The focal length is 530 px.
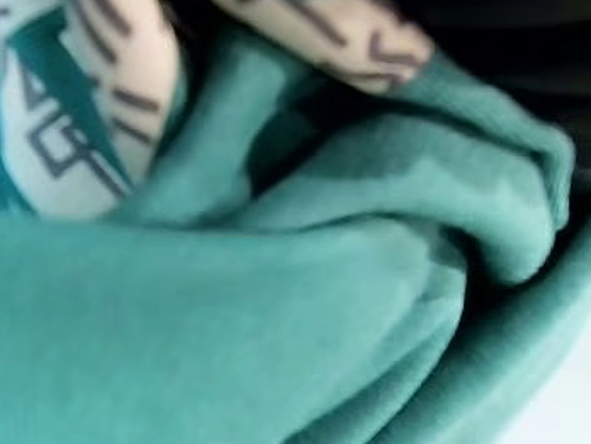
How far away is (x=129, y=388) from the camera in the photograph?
6.4cm

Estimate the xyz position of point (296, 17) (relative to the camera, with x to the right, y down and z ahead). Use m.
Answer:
(0.000, -0.024, 0.062)

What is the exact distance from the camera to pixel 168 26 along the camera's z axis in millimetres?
62

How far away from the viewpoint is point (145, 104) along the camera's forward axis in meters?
0.062

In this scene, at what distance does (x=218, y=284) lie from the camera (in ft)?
0.210

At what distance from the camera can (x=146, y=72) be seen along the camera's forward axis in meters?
0.061

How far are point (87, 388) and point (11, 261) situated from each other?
0.018 metres

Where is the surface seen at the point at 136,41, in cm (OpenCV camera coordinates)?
(-1.8, -2.1, 6.0)

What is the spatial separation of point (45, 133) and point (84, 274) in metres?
0.020

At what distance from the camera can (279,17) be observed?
62 millimetres

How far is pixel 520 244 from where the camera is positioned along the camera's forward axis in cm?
7.2

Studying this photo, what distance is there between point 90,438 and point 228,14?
0.177ft

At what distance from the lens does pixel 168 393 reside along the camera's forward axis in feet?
0.215

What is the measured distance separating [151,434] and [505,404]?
0.182 feet

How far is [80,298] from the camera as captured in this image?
0.063 metres

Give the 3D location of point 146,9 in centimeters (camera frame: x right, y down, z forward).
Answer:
(-1.7, -2.4, 5.9)
